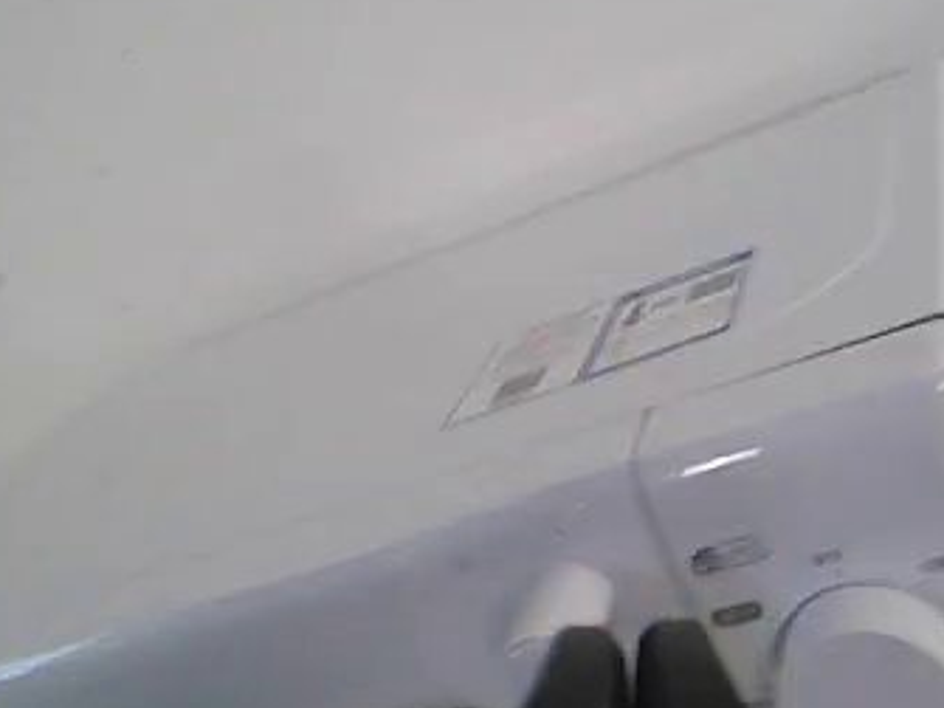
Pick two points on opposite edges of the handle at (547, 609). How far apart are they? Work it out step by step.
Physical span ≈ 2.6 cm
Edges: (508, 627), (609, 583)
Span in the image = √((609 - 508)² + (627 - 583)²) = 110 px
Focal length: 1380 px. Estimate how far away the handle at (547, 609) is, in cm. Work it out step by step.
Distance = focal length × physical span / span in the image = 1380 × 2.6 / 110 = 32.6 cm
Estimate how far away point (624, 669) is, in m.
0.106
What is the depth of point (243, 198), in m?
0.700
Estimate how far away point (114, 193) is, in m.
0.711
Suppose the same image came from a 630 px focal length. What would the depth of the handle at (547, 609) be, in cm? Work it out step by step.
Distance = focal length × physical span / span in the image = 630 × 2.6 / 110 = 14.9 cm
